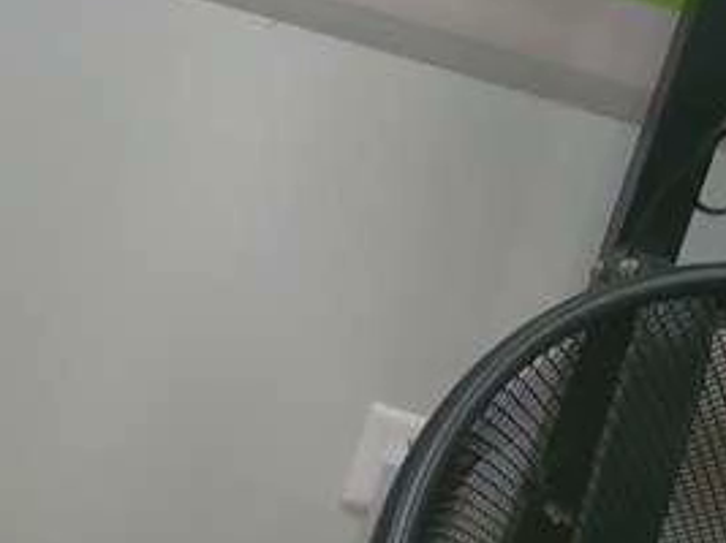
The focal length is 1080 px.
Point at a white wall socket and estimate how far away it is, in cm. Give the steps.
Pixel: (368, 465)
Edge pixels: (350, 509), (400, 410)
Span in the image = √((400 - 350)² + (509 - 410)²) = 111 px
Real span ≈ 8.7 cm
Depth = focal length · real span / span in the image = 1080 · 8.7 / 111 = 84.6 cm
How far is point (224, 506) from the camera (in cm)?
85.7
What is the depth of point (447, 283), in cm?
81.7
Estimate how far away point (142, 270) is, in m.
0.83
